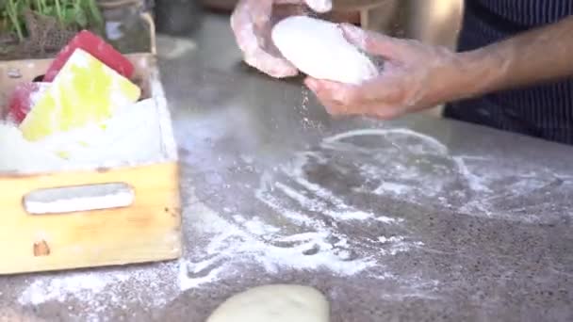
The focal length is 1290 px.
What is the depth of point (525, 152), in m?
1.536
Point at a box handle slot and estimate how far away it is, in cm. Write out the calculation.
Location: (78, 199)
Edge pixels: (22, 202), (134, 194)
Size in pixels = √((134 - 22)² + (202 - 194)²) = 112 px
Actual size ≈ 10.8 cm
Depth = focal length · actual size / size in pixels = 1290 · 10.8 / 112 = 124.4 cm
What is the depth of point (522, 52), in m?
1.382
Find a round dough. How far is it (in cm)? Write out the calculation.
Location: (321, 50)
Edge pixels: (274, 26), (374, 76)
Size in pixels = √((374 - 274)² + (76 - 26)²) = 112 px
Actual size ≈ 11.7 cm
Depth = focal length · actual size / size in pixels = 1290 · 11.7 / 112 = 134.8 cm
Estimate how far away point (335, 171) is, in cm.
148.6
